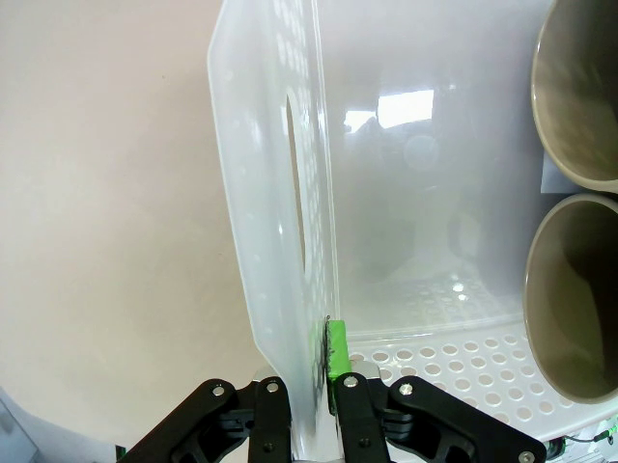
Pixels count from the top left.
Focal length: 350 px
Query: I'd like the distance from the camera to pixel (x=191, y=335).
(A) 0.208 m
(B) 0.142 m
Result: (A) 0.208 m
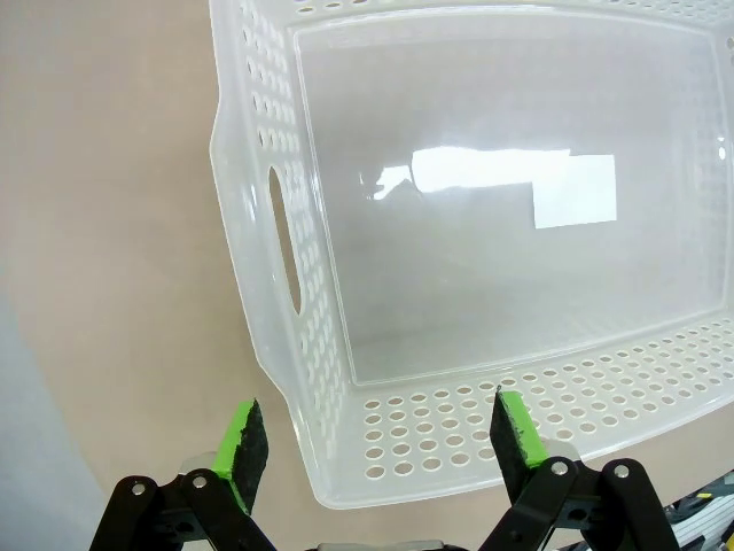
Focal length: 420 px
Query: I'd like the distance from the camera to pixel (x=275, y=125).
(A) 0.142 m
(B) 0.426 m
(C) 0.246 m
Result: (A) 0.142 m
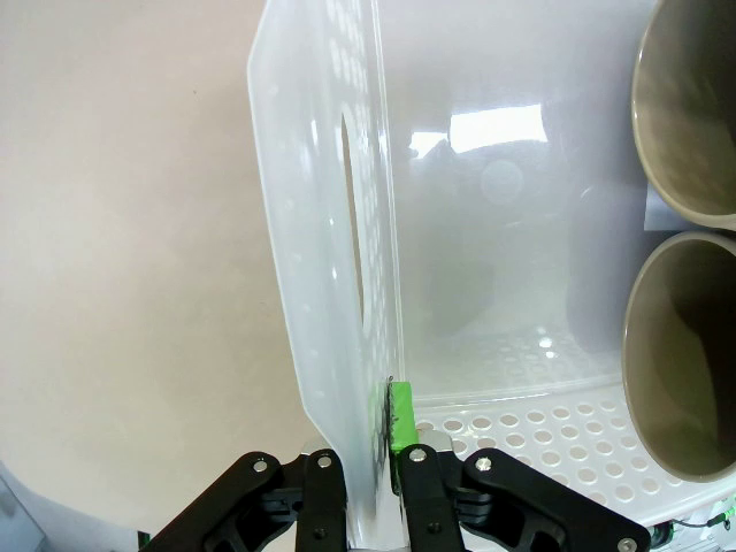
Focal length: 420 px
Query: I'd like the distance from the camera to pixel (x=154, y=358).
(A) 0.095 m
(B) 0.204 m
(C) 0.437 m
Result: (B) 0.204 m
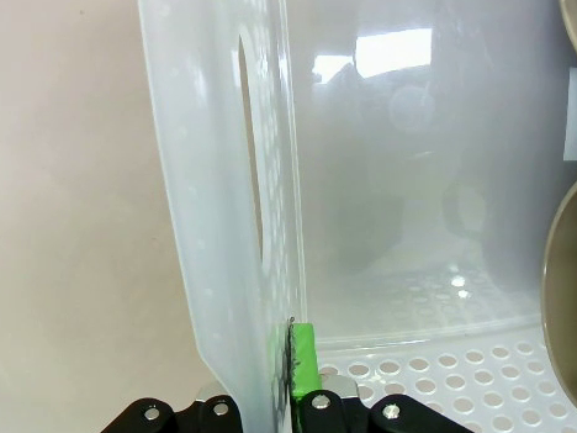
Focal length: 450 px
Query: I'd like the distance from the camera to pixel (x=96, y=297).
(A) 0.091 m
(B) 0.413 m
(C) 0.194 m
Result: (C) 0.194 m
